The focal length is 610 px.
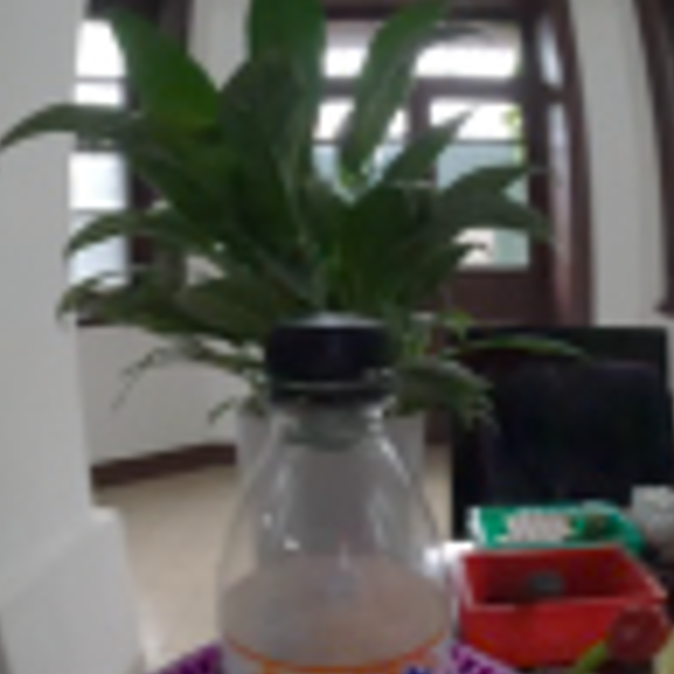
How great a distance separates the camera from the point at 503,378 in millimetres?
955

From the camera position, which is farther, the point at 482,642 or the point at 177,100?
the point at 177,100

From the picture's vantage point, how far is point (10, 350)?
106.9 cm

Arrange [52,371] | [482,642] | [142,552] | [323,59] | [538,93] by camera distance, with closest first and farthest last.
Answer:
[482,642] < [323,59] < [52,371] < [142,552] < [538,93]

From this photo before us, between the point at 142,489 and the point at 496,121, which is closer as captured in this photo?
the point at 142,489

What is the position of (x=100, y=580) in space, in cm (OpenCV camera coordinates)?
(-56.9, 56.9, 129.1)

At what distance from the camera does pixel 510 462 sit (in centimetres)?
92.4

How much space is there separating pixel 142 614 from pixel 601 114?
10.924 feet

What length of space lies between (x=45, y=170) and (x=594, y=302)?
9.369 feet

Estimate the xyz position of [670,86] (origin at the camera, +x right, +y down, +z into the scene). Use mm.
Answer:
(1897, -1496, 2884)

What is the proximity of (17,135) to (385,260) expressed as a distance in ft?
0.961

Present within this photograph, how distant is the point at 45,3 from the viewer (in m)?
1.096

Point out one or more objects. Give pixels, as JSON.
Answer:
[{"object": "bottle", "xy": [337, 573]}]

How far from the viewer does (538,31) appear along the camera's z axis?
3357 millimetres

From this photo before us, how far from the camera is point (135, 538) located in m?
2.439

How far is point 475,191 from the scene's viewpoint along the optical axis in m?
0.393

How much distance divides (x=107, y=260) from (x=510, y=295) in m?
2.422

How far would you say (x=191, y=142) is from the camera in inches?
15.75
